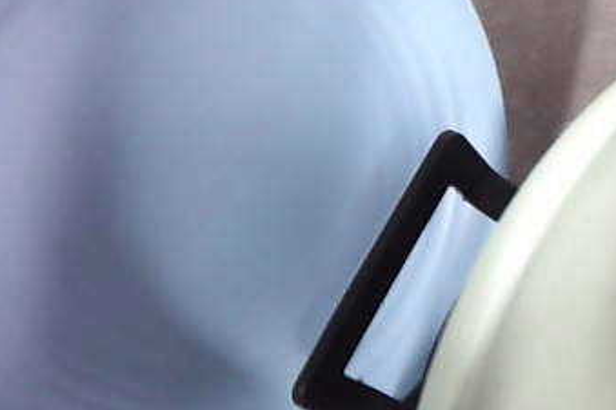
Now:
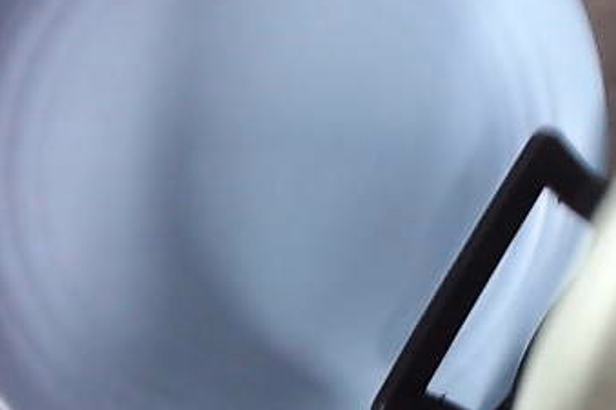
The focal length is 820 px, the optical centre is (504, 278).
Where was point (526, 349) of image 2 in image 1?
[436, 336]
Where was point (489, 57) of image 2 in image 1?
[398, 66]
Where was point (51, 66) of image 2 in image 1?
out of view
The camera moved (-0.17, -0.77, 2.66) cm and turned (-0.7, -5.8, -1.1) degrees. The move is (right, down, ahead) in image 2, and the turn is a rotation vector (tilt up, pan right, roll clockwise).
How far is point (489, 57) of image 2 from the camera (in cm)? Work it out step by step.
Same point in image 1: (398, 66)
Lens distortion: small
Corrected for the turn = (398, 66) rotated by (0.7, 5.8, 1.1) degrees = (486, 56)
Shift in x = 486 - 489 = -3 px, too small to triangulate
Estimated depth ≈ 26.3 cm
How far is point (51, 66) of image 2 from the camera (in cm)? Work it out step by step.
Same point in image 1: out of view, so can't triangulate
Estimated depth ≈ 20.2 cm
